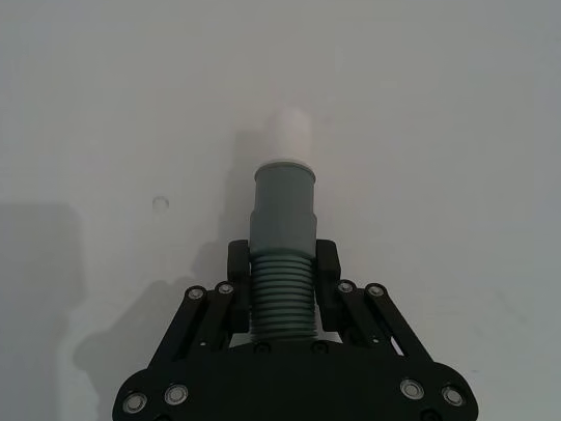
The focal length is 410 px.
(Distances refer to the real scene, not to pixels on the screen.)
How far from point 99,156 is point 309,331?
122 millimetres

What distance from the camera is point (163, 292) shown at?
0.556 ft

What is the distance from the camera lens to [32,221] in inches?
6.71

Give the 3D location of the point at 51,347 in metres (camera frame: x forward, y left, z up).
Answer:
(0.156, 0.090, -0.054)

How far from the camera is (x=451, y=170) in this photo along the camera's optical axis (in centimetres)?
20.3

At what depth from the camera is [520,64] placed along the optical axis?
23.6 centimetres

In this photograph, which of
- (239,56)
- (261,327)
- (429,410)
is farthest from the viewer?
(239,56)

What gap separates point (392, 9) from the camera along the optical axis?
236 millimetres

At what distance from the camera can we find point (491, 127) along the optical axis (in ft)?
0.712

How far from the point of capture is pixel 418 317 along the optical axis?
17.6 cm

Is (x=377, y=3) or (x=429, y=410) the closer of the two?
(x=429, y=410)

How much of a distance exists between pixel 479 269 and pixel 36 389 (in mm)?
191

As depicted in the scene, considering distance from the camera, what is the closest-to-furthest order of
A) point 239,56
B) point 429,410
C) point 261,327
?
point 429,410, point 261,327, point 239,56

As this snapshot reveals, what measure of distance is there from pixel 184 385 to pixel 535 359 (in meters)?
0.154

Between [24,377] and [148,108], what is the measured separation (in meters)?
0.126

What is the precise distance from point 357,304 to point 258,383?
0.053m

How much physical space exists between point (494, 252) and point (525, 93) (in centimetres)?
9.9

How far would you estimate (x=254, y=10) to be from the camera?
22.3cm

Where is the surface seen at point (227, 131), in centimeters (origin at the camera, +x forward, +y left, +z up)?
(19.7, 2.6, 3.9)

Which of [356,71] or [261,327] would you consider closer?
[261,327]

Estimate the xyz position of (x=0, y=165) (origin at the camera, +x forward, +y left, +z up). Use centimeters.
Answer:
(17.6, 12.5, 2.0)

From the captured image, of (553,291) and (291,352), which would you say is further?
(553,291)

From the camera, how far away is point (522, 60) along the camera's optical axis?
23.7 centimetres
